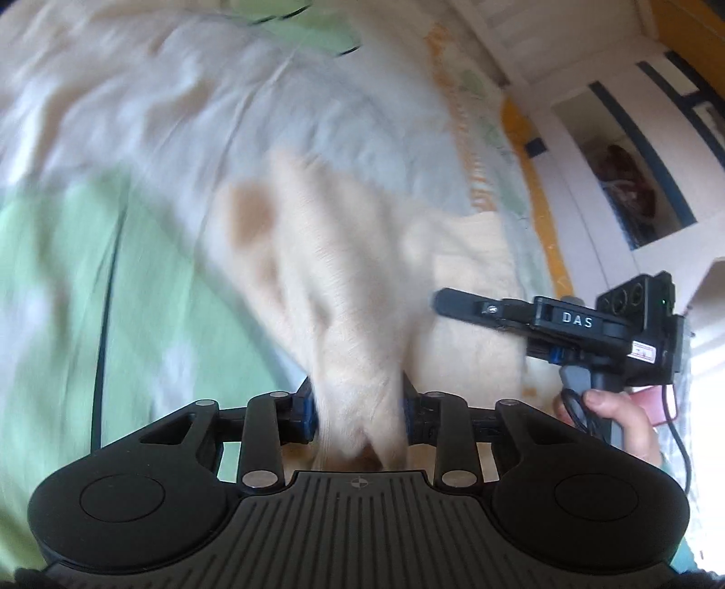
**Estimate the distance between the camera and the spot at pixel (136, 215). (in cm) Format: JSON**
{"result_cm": 12.2}

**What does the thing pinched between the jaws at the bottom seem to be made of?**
It seems to be made of soft fabric.

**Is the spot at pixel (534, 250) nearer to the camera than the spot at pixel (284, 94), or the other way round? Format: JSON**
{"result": "spot at pixel (284, 94)"}

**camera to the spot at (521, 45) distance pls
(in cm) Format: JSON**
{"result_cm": 92.5}

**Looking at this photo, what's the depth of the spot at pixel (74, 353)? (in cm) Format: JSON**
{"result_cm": 8.9}

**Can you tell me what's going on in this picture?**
A black gripper is pinching a piece of cloth above a patterned sheet, while a person's hand holds another black device on the right.

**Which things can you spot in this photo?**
I can see a black gripper, a beige cloth, a green and white patterned sheet, a black device marked DAS, a person's hand, a cable and some white panels in the background.

